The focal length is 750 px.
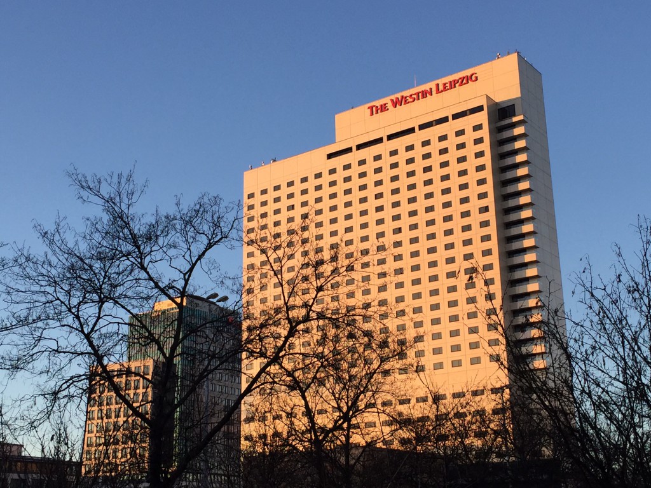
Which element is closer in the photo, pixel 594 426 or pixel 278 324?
pixel 594 426

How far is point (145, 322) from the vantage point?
22297 mm

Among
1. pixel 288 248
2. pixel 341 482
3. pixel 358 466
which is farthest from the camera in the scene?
pixel 358 466

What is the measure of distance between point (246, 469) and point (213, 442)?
9.72 m

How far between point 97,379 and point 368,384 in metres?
11.2

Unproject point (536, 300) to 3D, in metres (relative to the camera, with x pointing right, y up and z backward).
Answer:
(3.48, -0.94, -12.38)

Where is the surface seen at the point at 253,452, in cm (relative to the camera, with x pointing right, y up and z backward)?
(-326, -942, -3394)

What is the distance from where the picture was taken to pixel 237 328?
22.7m

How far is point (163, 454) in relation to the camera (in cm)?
2289

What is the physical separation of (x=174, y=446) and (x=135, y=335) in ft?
14.8

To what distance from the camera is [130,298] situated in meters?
22.0

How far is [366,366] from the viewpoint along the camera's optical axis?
31234 mm

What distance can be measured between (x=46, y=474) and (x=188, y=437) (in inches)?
500

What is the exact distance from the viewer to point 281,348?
2156cm

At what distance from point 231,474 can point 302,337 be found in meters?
6.96

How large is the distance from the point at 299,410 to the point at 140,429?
39.2m

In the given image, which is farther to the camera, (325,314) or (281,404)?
(281,404)

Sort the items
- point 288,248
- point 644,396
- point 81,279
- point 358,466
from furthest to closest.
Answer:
point 358,466 → point 288,248 → point 81,279 → point 644,396

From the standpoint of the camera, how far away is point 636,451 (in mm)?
9898

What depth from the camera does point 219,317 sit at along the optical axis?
74.1 feet

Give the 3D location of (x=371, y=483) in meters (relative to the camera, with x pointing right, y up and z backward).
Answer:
(1.80, -9.35, -29.30)

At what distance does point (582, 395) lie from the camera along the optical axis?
34.6 feet

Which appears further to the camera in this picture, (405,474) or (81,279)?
(405,474)
